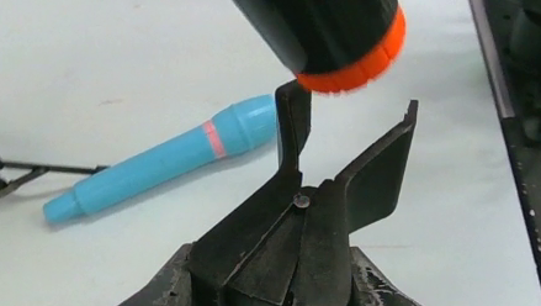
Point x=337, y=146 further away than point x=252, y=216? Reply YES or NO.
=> YES
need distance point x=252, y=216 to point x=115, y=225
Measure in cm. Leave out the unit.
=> 39.1
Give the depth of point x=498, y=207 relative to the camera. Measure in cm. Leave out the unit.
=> 44.7
